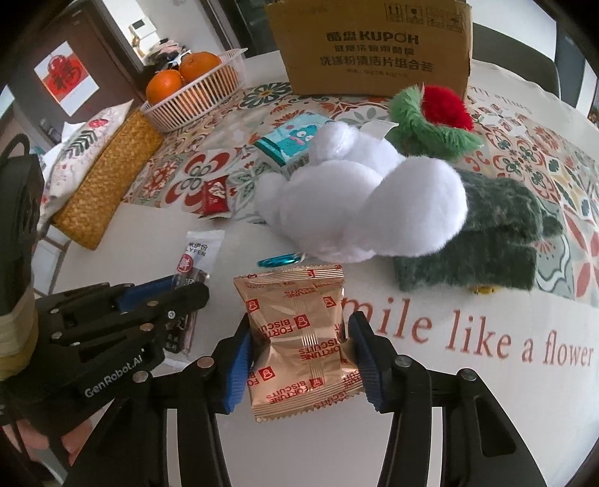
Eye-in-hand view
distance from camera to the white plush toy:
9.9 cm
depth reading for the woven tissue box at 125,165:
28.8 cm
closer one (the cardboard box at 369,64, the snack bag at 304,367):
the snack bag
distance the woven tissue box at 125,165 to the snack bag at 304,367:
41.9 cm
range the white plush toy at 360,200 to the cardboard box at 369,64:
22.4 cm
